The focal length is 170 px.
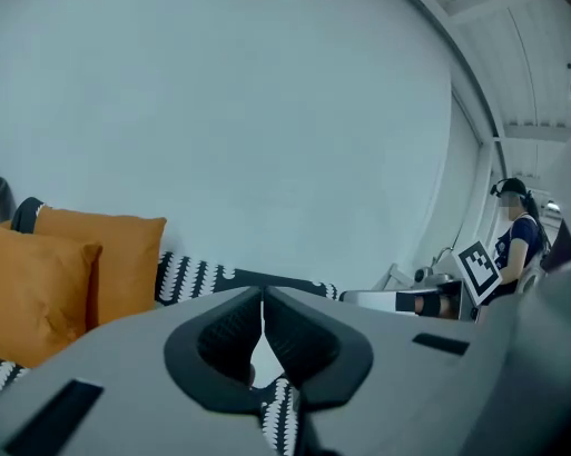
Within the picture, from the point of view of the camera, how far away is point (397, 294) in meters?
0.167

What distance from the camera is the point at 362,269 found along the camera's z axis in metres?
0.893

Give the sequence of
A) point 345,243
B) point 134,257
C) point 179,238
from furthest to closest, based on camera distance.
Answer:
point 345,243, point 179,238, point 134,257

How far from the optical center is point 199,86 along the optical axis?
415 mm

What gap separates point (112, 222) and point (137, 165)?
230mm

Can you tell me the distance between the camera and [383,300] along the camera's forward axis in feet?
0.548

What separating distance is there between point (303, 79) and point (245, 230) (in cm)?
64.3

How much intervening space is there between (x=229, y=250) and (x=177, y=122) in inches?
20.33

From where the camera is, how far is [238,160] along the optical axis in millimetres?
544

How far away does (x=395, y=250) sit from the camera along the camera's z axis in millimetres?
947

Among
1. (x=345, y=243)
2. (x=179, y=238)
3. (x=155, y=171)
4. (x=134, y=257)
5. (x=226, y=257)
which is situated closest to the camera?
(x=134, y=257)

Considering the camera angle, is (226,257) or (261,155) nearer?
(261,155)

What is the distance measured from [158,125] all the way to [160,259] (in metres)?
0.488

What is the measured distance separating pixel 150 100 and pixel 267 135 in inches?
18.02

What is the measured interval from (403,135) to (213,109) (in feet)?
3.015

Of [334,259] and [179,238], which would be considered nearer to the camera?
[179,238]

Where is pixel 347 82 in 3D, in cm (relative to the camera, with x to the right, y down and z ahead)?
(29.4, -61.1, 55.9)

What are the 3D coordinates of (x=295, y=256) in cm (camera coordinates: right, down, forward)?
(4.4, 12.2, 73.1)

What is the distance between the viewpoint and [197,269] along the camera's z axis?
0.562 metres

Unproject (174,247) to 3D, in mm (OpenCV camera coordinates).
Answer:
(-420, 86, 564)

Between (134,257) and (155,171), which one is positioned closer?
(134,257)

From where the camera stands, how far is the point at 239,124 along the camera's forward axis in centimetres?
50.4

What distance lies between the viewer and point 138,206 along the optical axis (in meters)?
0.479
